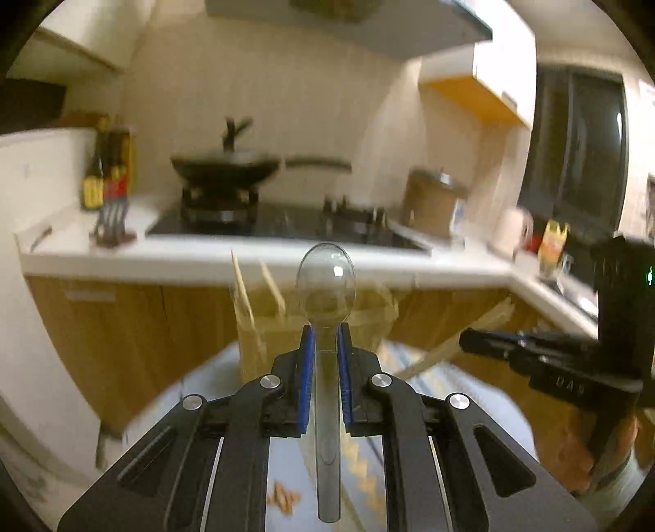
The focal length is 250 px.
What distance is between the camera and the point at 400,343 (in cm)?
71.0

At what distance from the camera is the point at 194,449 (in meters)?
0.048

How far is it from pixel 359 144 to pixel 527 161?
116.4 centimetres

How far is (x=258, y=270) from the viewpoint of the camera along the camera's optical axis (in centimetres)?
43.1

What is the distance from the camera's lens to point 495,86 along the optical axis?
643 mm

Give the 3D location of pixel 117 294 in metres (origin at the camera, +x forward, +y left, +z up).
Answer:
(0.361, 0.403, -0.044)

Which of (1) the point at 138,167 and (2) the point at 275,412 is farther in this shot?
(1) the point at 138,167

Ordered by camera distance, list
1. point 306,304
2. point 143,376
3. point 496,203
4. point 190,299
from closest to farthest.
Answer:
point 306,304 < point 190,299 < point 143,376 < point 496,203

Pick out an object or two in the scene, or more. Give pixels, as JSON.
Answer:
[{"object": "clear plastic spoon", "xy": [326, 286]}]

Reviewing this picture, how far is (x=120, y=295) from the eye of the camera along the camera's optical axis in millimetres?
364

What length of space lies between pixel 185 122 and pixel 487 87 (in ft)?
3.879

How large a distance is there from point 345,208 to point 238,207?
1.092 ft

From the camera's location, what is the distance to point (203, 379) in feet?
0.997

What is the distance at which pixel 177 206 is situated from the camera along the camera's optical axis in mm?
621

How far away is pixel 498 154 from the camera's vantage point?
104.3 centimetres

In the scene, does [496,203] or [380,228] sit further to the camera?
[496,203]

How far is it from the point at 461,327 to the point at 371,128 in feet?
2.893

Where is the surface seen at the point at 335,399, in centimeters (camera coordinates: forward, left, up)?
(11.1, -0.4, -6.2)
